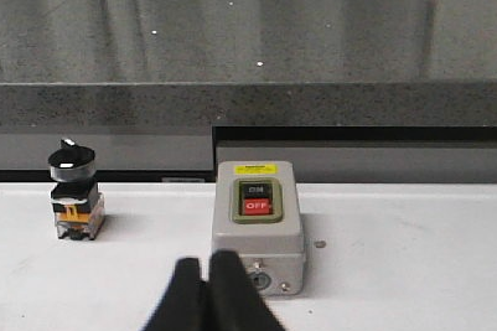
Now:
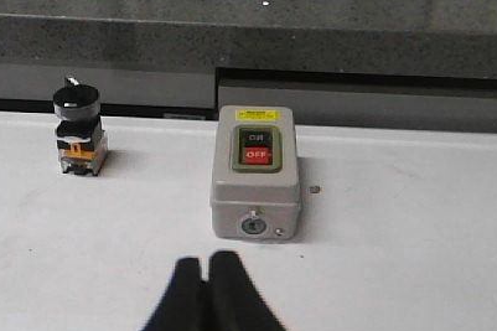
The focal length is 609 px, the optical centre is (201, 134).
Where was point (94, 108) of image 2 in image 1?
[90, 168]
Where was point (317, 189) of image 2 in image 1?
[323, 243]
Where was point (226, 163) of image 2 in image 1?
[225, 215]
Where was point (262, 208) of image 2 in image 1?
[265, 261]
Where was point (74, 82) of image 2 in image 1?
[70, 143]
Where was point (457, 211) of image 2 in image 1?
[471, 260]
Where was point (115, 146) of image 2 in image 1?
[113, 211]
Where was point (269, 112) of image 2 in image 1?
[268, 166]
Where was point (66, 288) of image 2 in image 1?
out of view
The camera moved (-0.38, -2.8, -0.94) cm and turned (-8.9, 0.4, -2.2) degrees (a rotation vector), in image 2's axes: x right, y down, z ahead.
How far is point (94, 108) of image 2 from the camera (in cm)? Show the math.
In image 1: (90, 168)
Lens distortion: small
Without the rotation = (90, 168) rotated by (8.9, -0.4, 2.2) degrees = (86, 69)
Disparity in y = 69 − 108 = -39 px
Pixels from centre = 69 − 134 = -65 px
Depth = (focal length × move down − pixels from centre × move ahead) / disparity = (609 × (-2.8) − (-65) × (-0.94)) / (-39) = (-1705.2 − 61.1) / (-39) = -1766.3 / (-39) = 45.3 cm
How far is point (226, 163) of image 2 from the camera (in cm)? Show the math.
In image 1: (225, 215)
Lens distortion: small
Without the rotation = (225, 215) rotated by (8.9, -0.4, 2.2) degrees = (219, 121)
Disparity in y = 121 − 163 = -42 px
Pixels from centre = 121 − 134 = -13 px
Depth = (focal length × move down − pixels from centre × move ahead) / disparity = (609 × (-2.8) − (-13) × (-0.94)) / (-42) = (-1705.2 − 12.22) / (-42) = -1717.42 / (-42) = 40.9 cm
